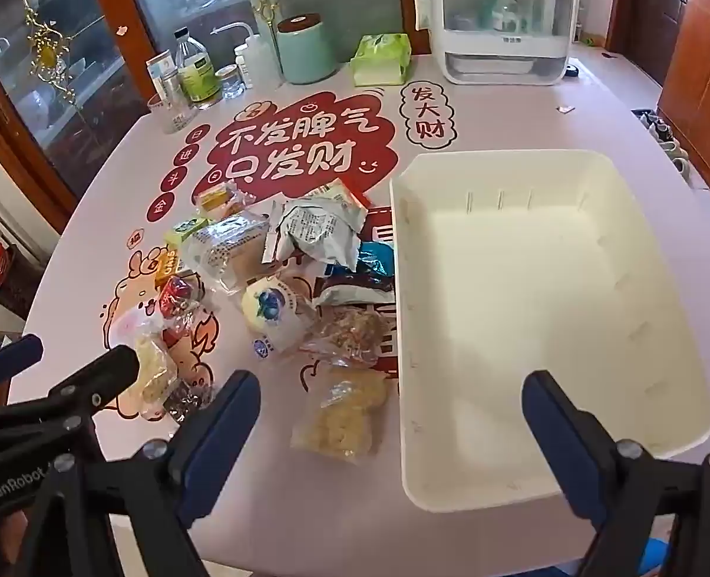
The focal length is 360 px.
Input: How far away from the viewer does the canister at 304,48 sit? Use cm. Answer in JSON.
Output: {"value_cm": 57.9}
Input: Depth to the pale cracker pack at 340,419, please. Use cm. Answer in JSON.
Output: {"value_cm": 27.7}
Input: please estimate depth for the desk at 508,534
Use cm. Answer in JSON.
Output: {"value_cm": 22.6}
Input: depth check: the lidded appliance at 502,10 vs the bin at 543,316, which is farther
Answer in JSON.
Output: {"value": "lidded appliance"}
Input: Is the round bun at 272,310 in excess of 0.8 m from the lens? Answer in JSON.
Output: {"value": false}
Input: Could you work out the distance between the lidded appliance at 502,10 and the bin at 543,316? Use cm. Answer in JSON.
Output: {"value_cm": 50.5}
